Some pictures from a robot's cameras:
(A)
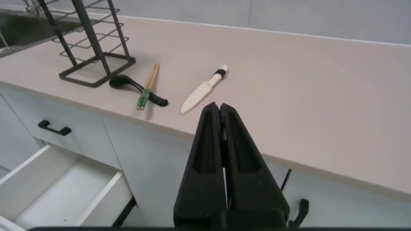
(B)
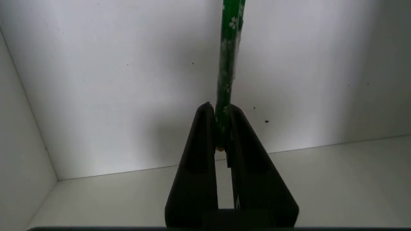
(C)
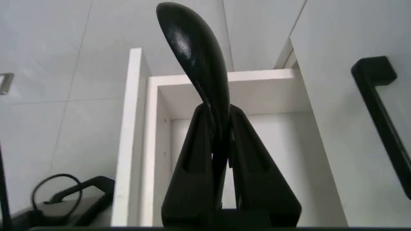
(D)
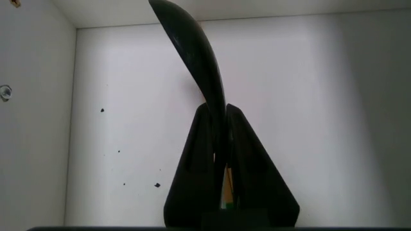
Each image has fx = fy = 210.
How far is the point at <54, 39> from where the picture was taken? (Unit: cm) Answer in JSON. {"answer_cm": 16.8}
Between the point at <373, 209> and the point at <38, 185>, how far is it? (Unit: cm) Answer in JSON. {"answer_cm": 23.6}
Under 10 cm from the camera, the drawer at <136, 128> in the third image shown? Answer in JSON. {"answer": false}
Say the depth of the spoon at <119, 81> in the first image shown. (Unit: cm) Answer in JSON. {"answer_cm": 44.5}
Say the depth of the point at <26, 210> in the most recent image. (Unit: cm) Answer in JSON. {"answer_cm": 13.1}
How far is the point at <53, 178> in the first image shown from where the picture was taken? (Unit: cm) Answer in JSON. {"answer_cm": 73.4}
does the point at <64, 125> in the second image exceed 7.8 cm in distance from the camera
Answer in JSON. {"answer": true}
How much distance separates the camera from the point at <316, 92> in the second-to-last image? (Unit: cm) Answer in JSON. {"answer_cm": 23.9}
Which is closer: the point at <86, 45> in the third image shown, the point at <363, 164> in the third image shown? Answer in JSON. {"answer": "point at <363, 164> in the third image shown"}
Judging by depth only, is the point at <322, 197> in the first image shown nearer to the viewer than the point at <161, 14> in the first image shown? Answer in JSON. {"answer": true}
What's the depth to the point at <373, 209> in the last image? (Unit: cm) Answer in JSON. {"answer_cm": 14.8}
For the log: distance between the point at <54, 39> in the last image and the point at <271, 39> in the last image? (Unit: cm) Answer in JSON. {"answer_cm": 18.0}
